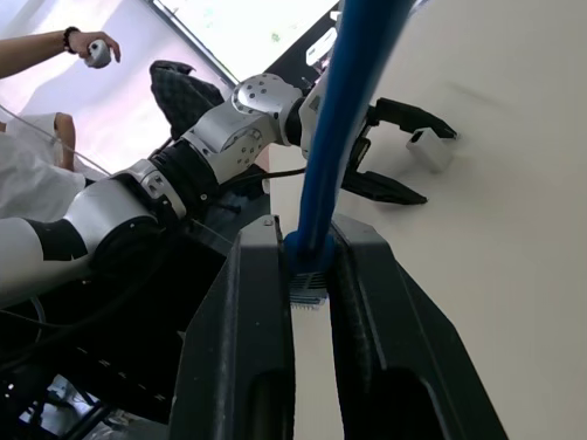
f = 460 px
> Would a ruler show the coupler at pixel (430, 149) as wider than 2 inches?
No.
